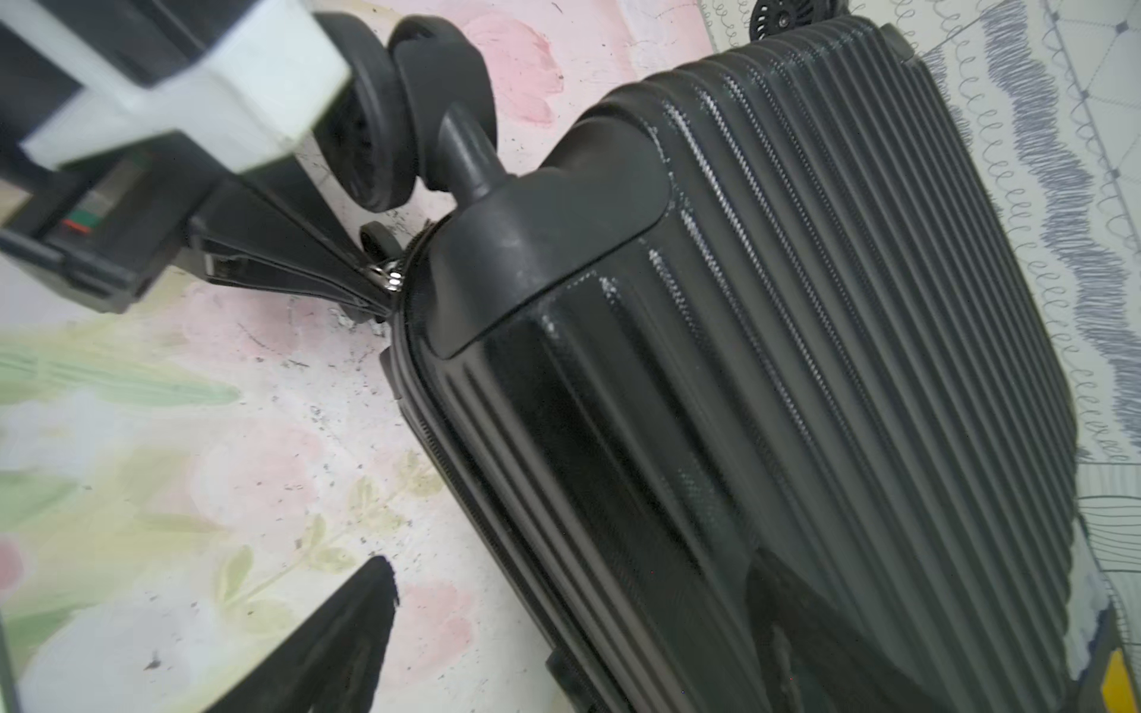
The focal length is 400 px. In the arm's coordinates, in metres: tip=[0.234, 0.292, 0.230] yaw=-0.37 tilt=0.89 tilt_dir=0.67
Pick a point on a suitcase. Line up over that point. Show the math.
Suitcase: at (727, 379)
Going straight down, the gripper lands at: (399, 505)
Gap right in the image ~ 0.044 m
Gap up in the image ~ 0.047 m
Image right, in the arm's axes = (cos(yaw), sin(yaw)) = (cos(-0.37), sin(-0.37)) = (0.932, -0.362)
Image up, in the arm's axes = (-sin(yaw), cos(yaw)) = (0.362, 0.932)
Move = gap right * image right + gap up * image up = 0.044 * (0.932, -0.362) + 0.047 * (0.362, 0.932) = (0.058, 0.028) m
Target = tip + move = (0.234, 0.292) + (0.058, 0.028) = (0.292, 0.320) m
Length of the move = sqrt(0.058**2 + 0.028**2) = 0.064 m
Lined up already (within 0.02 m)? 0.064 >= 0.02, so no
